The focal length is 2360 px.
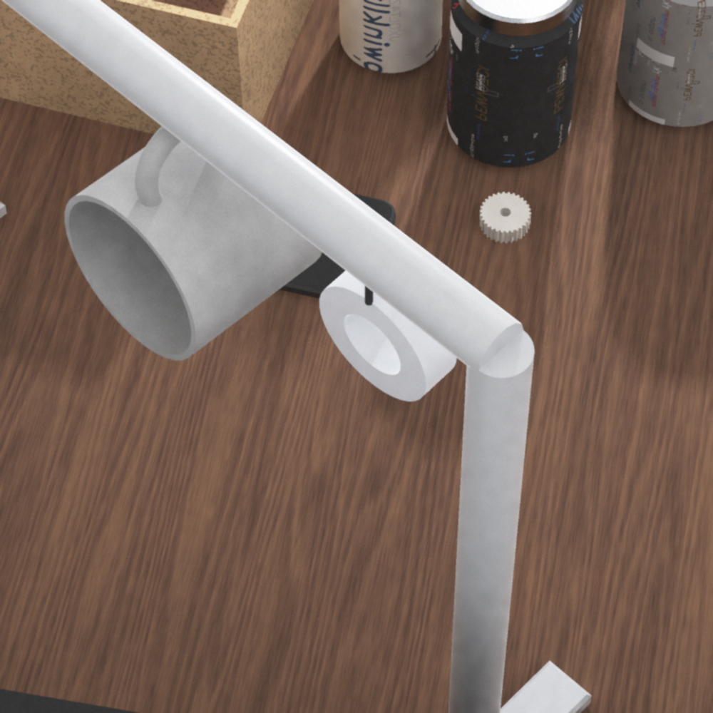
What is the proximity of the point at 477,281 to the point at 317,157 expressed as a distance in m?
0.136

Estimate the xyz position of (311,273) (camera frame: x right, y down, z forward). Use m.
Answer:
(-0.027, -0.050, 1.416)

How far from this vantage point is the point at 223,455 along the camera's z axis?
135.6 cm

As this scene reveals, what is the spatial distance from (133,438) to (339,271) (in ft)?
0.536

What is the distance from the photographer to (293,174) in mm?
931

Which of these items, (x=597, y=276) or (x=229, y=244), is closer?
(x=229, y=244)

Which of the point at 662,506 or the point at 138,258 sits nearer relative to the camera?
the point at 138,258

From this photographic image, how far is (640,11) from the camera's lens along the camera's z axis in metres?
1.417

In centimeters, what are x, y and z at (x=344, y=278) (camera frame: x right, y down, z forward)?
(-0.5, -3.2, 97.3)

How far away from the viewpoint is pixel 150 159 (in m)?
0.980

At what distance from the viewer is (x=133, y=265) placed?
1.076 m

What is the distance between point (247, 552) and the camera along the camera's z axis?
132.1 centimetres

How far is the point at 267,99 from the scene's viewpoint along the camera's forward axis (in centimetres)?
149.2

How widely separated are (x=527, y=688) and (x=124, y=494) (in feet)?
0.843

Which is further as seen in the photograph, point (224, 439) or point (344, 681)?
point (224, 439)

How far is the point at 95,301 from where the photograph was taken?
141.6 centimetres

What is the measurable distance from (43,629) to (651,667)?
33.2 centimetres
